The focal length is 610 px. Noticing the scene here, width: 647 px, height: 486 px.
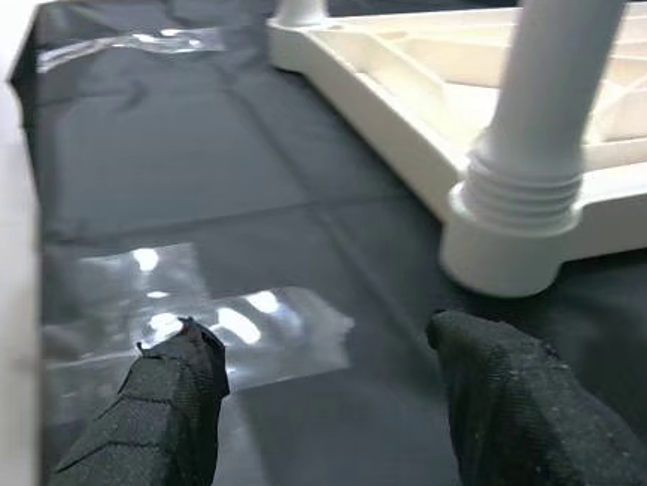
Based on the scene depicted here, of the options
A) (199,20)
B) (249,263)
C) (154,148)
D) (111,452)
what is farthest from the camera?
(199,20)

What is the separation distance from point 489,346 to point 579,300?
197 millimetres

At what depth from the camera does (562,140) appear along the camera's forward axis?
246 mm

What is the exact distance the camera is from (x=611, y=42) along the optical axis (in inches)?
9.25

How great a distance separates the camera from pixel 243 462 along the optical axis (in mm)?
185

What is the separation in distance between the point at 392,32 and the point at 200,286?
12.64 inches

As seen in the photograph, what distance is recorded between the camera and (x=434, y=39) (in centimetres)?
49.7

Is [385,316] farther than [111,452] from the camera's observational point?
Yes

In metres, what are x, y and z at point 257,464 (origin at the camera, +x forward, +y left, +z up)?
(0.184, 0.021, -0.069)

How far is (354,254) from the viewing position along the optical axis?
0.289m

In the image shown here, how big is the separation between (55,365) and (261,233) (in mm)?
119

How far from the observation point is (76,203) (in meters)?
0.321

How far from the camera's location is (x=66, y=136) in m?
0.396

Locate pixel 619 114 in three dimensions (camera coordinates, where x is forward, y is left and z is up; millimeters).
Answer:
(389, -181, 78)

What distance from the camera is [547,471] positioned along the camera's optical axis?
0.212ft

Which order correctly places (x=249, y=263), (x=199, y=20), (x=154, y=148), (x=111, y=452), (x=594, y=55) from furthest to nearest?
(x=199, y=20) > (x=154, y=148) > (x=249, y=263) > (x=594, y=55) > (x=111, y=452)

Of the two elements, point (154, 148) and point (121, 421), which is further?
point (154, 148)

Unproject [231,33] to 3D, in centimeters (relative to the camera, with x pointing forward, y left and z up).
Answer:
(61.9, 9.2, 20.9)

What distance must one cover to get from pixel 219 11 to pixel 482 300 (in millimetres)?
566

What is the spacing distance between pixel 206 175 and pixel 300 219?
0.244 ft

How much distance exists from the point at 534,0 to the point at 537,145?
53mm

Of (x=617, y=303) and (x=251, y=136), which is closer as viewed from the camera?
(x=617, y=303)

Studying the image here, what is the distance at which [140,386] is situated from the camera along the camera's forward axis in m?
0.076
